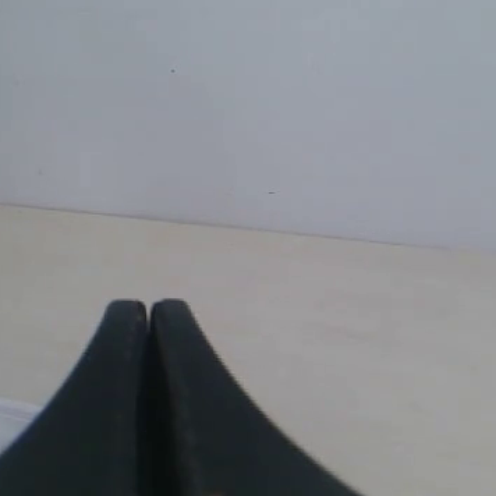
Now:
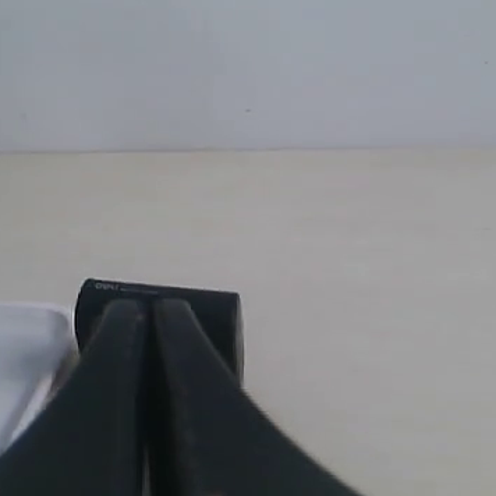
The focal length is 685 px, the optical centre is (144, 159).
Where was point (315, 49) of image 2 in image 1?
[344, 142]
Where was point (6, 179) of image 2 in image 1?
[16, 241]
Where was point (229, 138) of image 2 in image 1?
[247, 218]
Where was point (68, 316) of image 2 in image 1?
hidden
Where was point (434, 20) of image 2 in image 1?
[470, 127]
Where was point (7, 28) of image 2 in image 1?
[28, 88]
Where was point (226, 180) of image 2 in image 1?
[243, 267]
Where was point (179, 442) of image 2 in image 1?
on the gripper
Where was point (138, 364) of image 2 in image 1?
on the gripper
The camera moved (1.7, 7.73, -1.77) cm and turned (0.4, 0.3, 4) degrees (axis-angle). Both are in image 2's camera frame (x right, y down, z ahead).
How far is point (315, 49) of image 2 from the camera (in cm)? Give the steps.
Match in image 1: (344, 142)
Lens distortion: small
With the camera's turn undone = (344, 142) rotated by (-0.4, -0.3, -4) degrees = (339, 133)
Parallax in y = 133 - 49 = 84 px
Pixels from centre = 133 - 159 = -26 px
Depth = (focal length * move down - pixels from centre * move ahead) / parallax = (685 * 7.73 - (-26) * (-1.77)) / 84 = (5295.05 - 46.02) / 84 = 5249.03 / 84 = 62.5 cm
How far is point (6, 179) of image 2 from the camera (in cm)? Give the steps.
Match in image 1: (16, 241)
Lens distortion: small
With the camera's turn undone = (16, 241) rotated by (-0.4, -0.3, -4) degrees = (18, 255)
Parallax in y = 255 - 179 = 76 px
Pixels from centre = 255 - 159 = 96 px
Depth = (focal length * move down - pixels from centre * move ahead) / parallax = (685 * 7.73 - 96 * (-1.77)) / 76 = (5295.05 - (-169.92)) / 76 = 5464.97 / 76 = 71.9 cm
